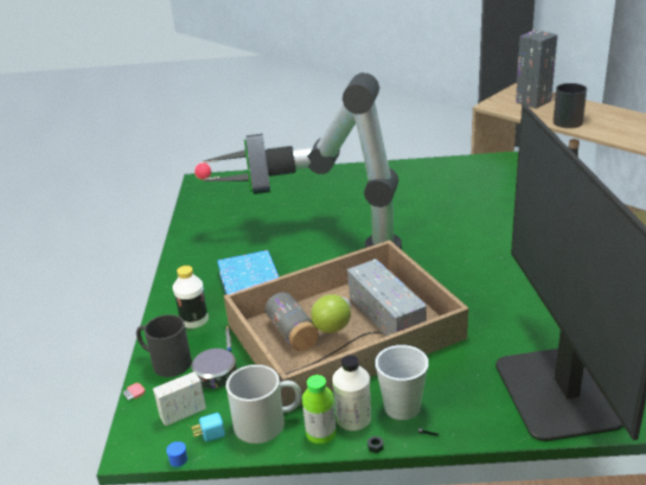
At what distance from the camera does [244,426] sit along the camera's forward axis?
1358 mm

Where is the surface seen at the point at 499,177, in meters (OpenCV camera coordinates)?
(0.482, -0.178, 2.152)

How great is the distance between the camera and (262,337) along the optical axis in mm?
1621

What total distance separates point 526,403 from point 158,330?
2.356 feet

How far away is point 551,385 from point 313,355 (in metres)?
0.456

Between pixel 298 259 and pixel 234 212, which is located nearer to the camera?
pixel 298 259

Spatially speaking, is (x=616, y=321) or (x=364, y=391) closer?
(x=616, y=321)

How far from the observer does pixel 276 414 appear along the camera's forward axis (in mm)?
1366

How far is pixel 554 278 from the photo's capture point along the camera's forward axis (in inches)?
53.52

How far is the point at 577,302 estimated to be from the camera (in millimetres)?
1272

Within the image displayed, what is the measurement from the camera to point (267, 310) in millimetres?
1630

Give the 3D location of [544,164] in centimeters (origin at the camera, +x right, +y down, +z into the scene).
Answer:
(37.5, -13.2, 133.5)

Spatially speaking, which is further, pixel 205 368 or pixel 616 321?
pixel 205 368

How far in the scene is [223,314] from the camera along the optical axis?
5.582ft

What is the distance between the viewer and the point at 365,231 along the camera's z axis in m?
1.956

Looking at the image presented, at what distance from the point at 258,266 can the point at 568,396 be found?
737 millimetres

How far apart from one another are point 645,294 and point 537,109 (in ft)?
4.547
